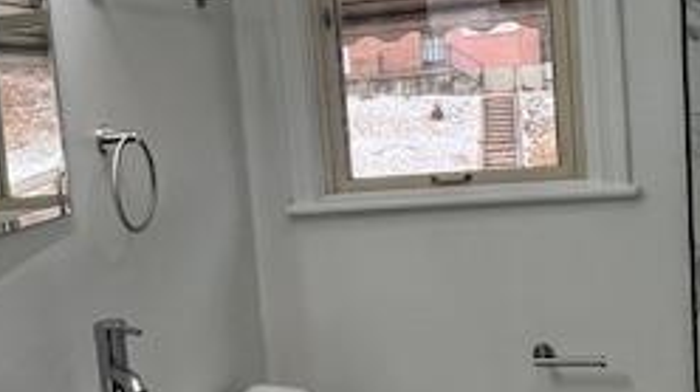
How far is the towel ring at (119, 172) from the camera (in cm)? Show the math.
Opposite edges: (107, 128), (138, 234)
Real size ≈ 20.4 cm
Size in the image = √((138 - 107)² + (234 - 128)²) = 110 px
Focal length ≈ 920 px
Distance = focal length × real size / size in the image = 920 × 20.4 / 110 = 170.6 cm
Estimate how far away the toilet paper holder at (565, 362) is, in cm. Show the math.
Opposite edges: (531, 352), (609, 368)
Real size ≈ 20.0 cm
Size in the image = √((609 - 531)² + (368 - 352)²) = 80 px
Distance = focal length × real size / size in the image = 920 × 20.0 / 80 = 230.0 cm
